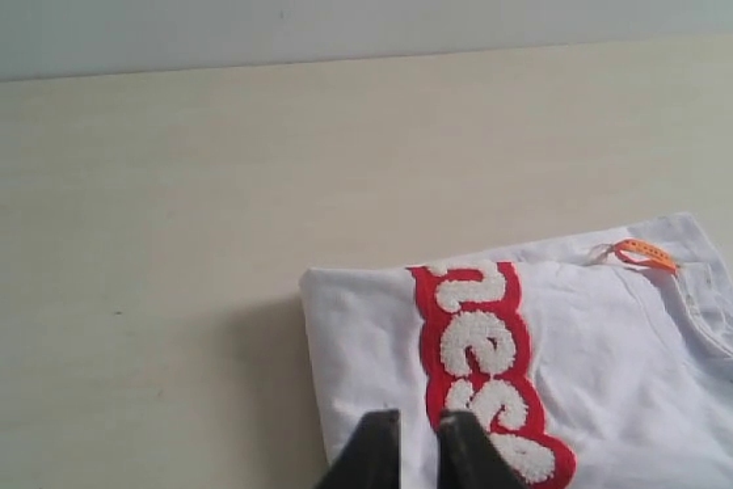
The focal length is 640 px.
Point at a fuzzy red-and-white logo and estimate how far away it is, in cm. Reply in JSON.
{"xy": [474, 337], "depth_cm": 37.5}
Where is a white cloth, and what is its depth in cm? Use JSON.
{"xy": [691, 422], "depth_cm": 37.6}
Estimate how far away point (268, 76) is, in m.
0.558
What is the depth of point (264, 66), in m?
0.566
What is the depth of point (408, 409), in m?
0.352
